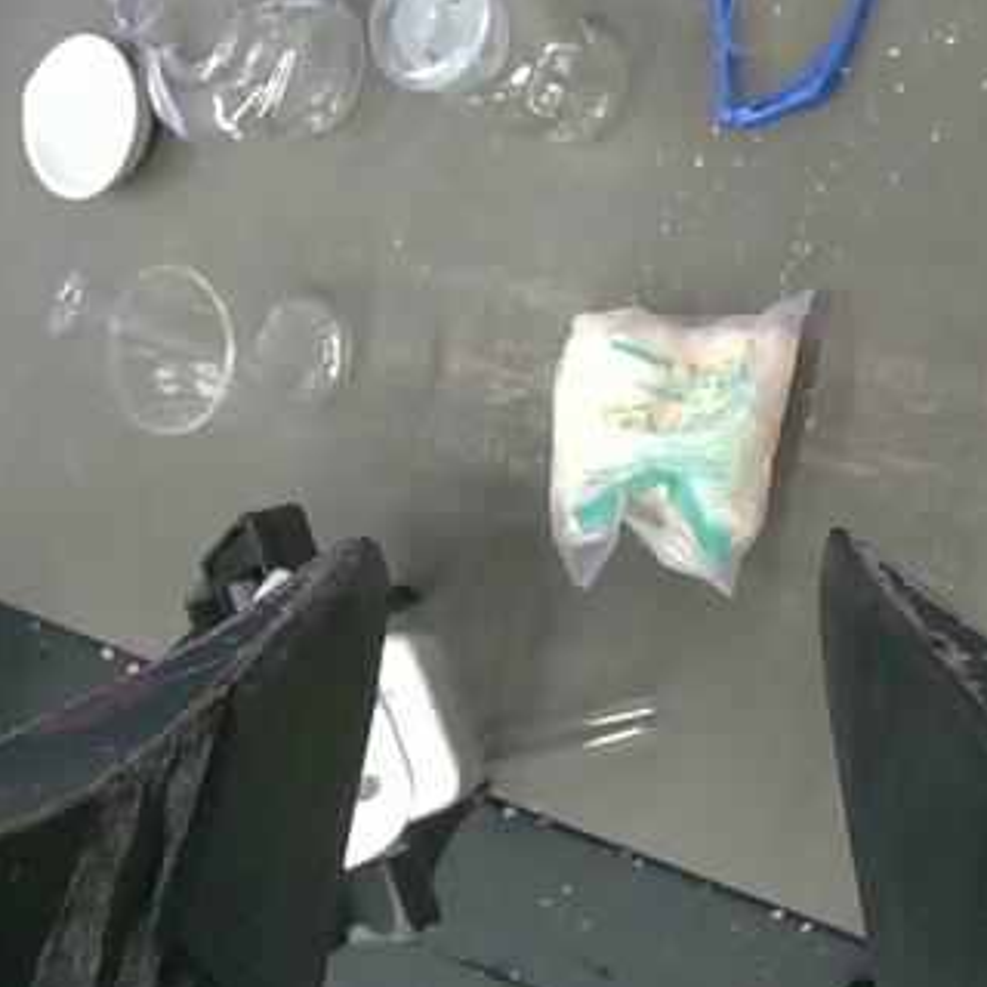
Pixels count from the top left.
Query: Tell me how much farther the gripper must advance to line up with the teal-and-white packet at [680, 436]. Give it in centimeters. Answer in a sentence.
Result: The axial distance from the jaws to the teal-and-white packet at [680, 436] is 14.6 cm.
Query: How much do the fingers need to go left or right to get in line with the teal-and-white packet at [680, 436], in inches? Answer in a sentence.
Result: To line the gripper up with the teal-and-white packet at [680, 436], it needs to move 0.7 in right.
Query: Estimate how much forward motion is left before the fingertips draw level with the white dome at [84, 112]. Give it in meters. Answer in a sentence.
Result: Depth-wise, along the approach, the white dome at [84, 112] lies in front of the fingers by 0.328 m.
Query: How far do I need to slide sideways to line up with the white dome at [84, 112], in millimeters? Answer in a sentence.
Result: The TCP must translate sideways to align with the white dome at [84, 112], by 220 mm left.
